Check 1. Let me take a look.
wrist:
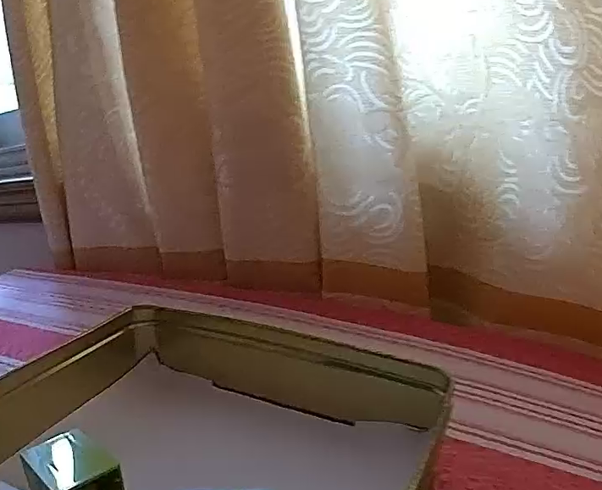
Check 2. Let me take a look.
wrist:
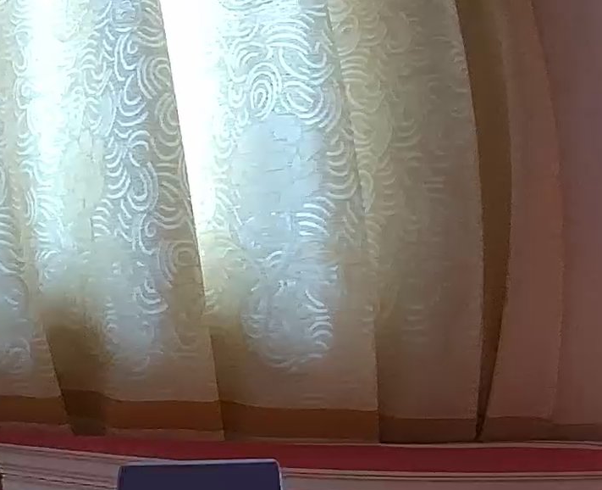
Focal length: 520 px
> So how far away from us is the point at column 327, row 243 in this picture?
Roughly 46 centimeters
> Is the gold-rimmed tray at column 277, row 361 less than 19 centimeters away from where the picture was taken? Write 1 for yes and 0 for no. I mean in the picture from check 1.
0
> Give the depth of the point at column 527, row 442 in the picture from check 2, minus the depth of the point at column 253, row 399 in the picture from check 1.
19 centimeters
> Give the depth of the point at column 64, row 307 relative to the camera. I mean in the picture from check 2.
Roughly 49 centimeters
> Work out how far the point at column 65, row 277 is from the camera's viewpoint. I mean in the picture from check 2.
Roughly 50 centimeters
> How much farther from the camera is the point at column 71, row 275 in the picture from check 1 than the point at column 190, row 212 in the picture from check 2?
8 centimeters
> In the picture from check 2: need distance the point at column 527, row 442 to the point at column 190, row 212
Roughly 41 centimeters
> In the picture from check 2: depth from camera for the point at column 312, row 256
Roughly 46 centimeters
